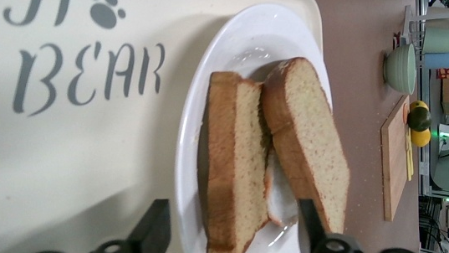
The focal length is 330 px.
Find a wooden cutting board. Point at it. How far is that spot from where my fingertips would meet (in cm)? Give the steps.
Where the fingertips would meet: at (233, 213), depth ≈ 16.4 cm
Wooden cutting board: at (394, 129), depth ≈ 78.0 cm
Forward = object depth - fingertip depth = 78.0 - 16.4 = 61.6 cm
Right of the fingertips ≈ 34.9 cm
Down from the fingertips ≈ 3.1 cm
Straight-line distance = √(forward² + right² + down²) = √(61.6² + 34.9² + 3.1²) = 70.9 cm
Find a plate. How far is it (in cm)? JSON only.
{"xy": [265, 34], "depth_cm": 24.3}
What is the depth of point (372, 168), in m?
0.654
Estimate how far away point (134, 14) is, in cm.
17.9
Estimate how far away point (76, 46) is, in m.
0.152
